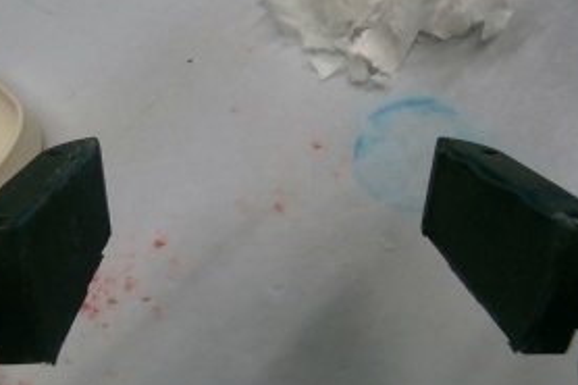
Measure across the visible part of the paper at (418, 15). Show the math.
Real span: about 9.6 cm
Edges: (275, 15), (510, 15)
Apparent span = 510 - 275 = 235 px
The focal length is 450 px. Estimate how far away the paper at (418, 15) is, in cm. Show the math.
Depth = focal length * real span / apparent span = 450 * 9.6 / 235 = 18.4 cm
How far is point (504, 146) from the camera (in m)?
0.15
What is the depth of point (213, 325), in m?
0.14
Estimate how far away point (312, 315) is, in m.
0.14
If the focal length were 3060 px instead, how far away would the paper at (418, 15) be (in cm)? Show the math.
Depth = focal length * real span / apparent span = 3060 * 9.6 / 235 = 125.0 cm
